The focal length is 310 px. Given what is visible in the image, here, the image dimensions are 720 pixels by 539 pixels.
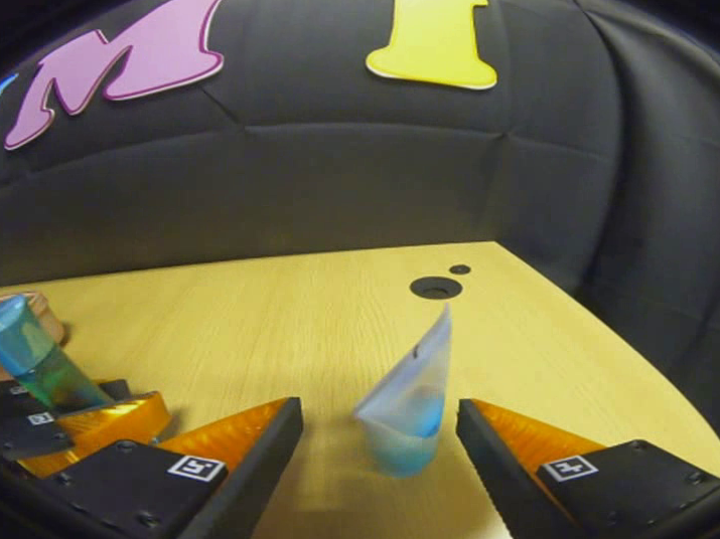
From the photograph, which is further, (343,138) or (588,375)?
(343,138)

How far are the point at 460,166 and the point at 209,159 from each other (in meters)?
0.337

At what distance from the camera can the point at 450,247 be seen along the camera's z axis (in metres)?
0.460

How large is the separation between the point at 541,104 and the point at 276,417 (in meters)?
0.516

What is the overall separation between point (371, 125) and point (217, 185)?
0.217 meters

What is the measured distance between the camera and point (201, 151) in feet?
1.060

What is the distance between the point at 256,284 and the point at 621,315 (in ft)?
2.182

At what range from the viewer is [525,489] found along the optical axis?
5.3 centimetres

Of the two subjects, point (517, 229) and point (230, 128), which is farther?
point (517, 229)

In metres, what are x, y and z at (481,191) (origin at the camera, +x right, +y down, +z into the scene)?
(0.179, -0.137, 0.416)

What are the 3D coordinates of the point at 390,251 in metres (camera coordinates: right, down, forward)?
(0.044, -0.030, 0.453)

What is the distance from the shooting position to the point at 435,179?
1.310 feet

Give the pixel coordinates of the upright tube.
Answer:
[414,398]

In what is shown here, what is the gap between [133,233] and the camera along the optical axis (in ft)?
1.242

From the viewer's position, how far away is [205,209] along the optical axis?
382 millimetres

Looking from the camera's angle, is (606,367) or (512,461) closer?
(512,461)

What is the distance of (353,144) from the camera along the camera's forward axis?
0.355 meters

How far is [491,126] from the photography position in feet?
1.141
